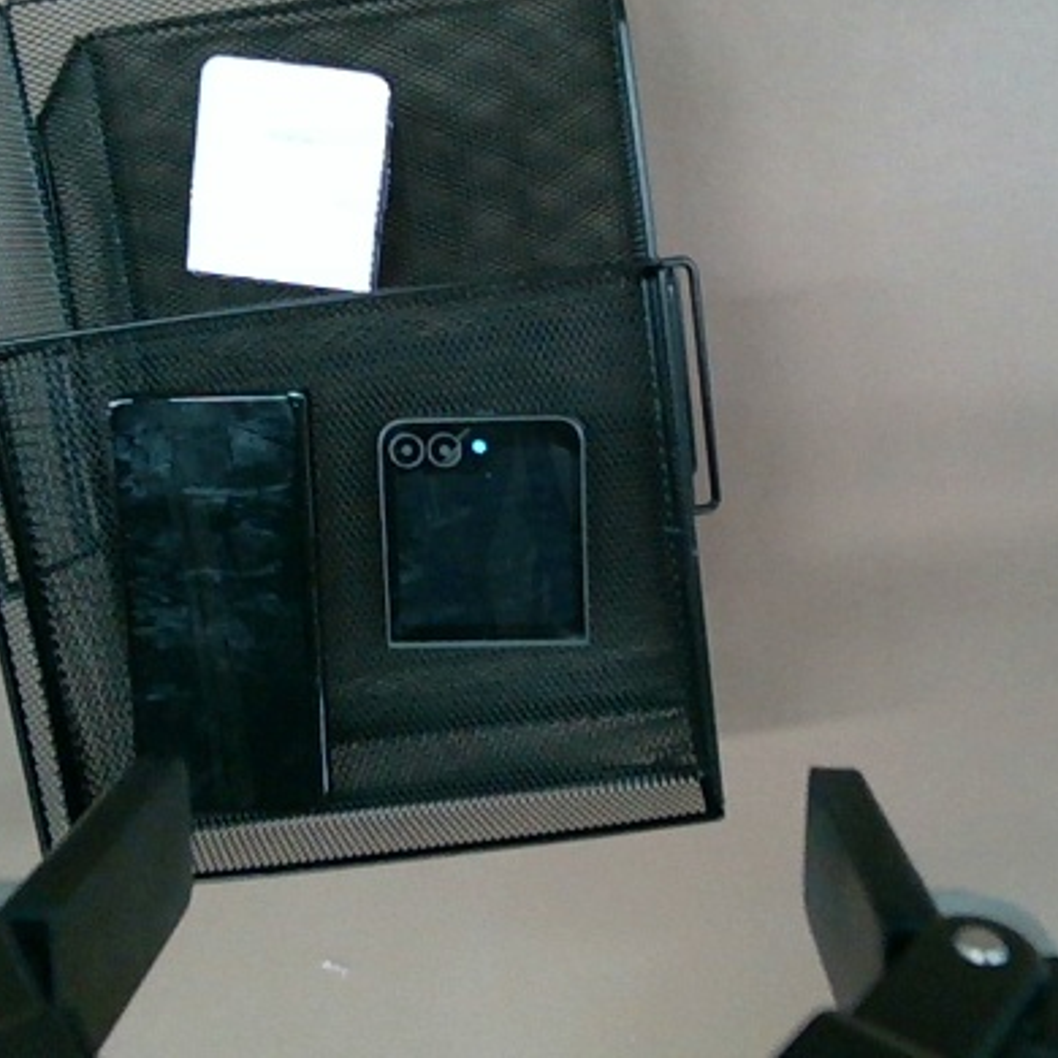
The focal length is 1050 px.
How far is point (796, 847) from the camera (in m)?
0.536
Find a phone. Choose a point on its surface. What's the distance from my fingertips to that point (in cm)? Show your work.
Where the fingertips would meet: pixel (507, 793), depth: about 16.4 cm
Phone: pixel (481, 489), depth: about 36.5 cm
Ahead = object depth - fingertip depth = 36.5 - 16.4 = 20.1 cm
Right of the fingertips: about -2.2 cm
Down from the fingertips: about -3.3 cm
Distance = sqrt(ahead^2 + right^2 + down^2) = sqrt(20.1^2 + (-2.2)^2 + (-3.3)^2) = 20.5 cm
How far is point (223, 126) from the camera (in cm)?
40.0
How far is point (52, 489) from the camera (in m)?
0.398
